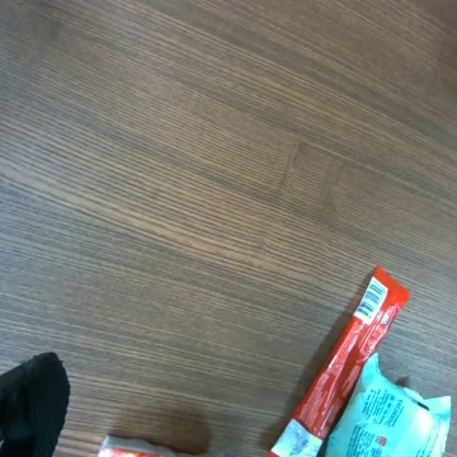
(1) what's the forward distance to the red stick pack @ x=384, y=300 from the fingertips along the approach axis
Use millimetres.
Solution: The approach-axis offset between the TCP and the red stick pack @ x=384, y=300 is 182 millimetres.
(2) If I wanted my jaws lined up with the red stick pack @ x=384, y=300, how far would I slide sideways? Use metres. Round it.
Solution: Compared with the fingertips, the red stick pack @ x=384, y=300 sits off to the side by 0.08 metres right.
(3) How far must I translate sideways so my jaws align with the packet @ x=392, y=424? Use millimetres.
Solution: The lateral offset of the packet @ x=392, y=424 from the gripper fingertips is 79 millimetres right.
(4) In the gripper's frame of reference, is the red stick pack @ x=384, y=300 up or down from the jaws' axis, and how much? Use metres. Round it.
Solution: The TCP, moving up or down in gripper coordinates to center on the red stick pack @ x=384, y=300, needs to go 0.11 metres down.
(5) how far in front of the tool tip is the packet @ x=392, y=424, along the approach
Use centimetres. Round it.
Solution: The remaining forward travel before the fingers are even with the packet @ x=392, y=424 is 12 centimetres.
